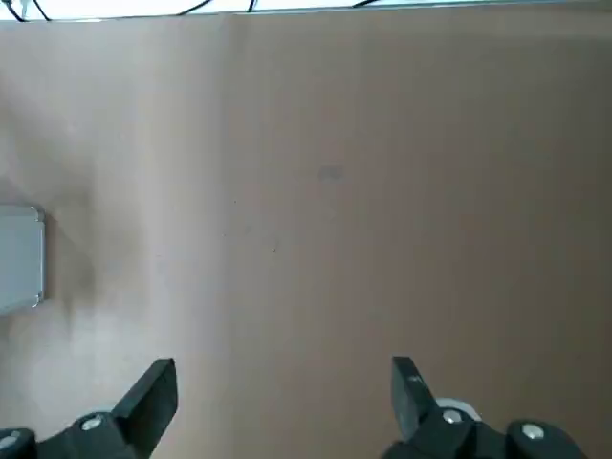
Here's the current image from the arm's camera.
Prompt: Who's farther from the camera here, point [507, 329] or point [485, 443]?
Response: Point [507, 329].

Prompt: What is the direct line distance between point [361, 304] and point [493, 339]? Use millimetres. Roughly is fine.
Response: Around 222 millimetres.

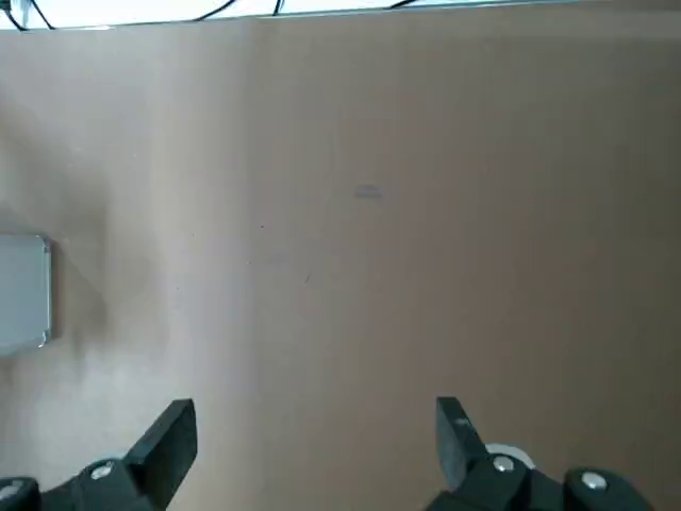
Prompt: Who's farther from the camera here, point [3, 152] or point [442, 458]?
Response: Point [3, 152].

Prompt: What is the direct line distance between point [198, 195] and point [664, 159]? Use millimetres. Roughly is fine.
Response: Around 672 millimetres.

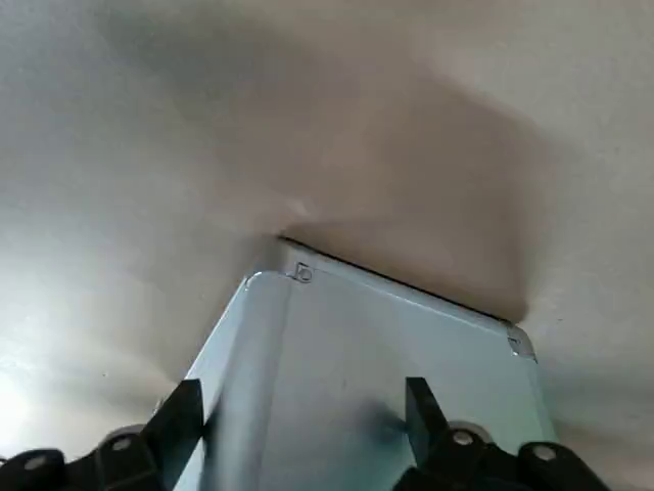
Prompt: Who's farther from the camera here, point [619, 306] or point [271, 223]?
Response: Point [619, 306].

Prompt: What is the direct line distance between point [556, 406] and point [457, 198]? Use millimetres. Roughly is fine.
Response: Around 256 millimetres.

